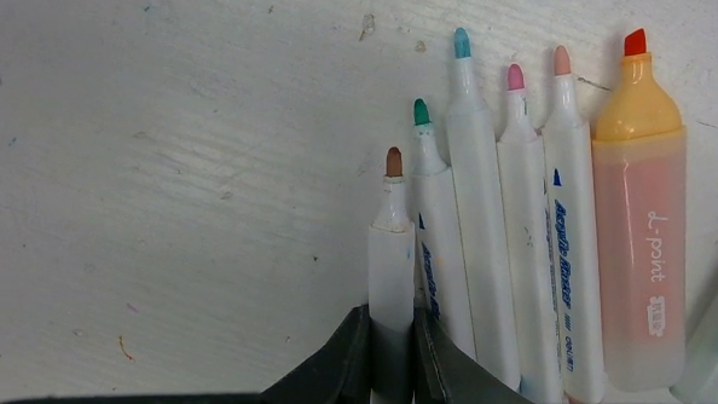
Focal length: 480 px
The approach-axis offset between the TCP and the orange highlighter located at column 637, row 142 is 1.7 centimeters.
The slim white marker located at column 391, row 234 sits 3.3 centimeters from the gripper's fingertips.
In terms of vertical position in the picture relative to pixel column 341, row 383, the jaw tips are further up.
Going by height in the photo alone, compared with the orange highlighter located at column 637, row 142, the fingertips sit lower.
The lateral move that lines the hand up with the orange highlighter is 6.5 centimeters to the right.
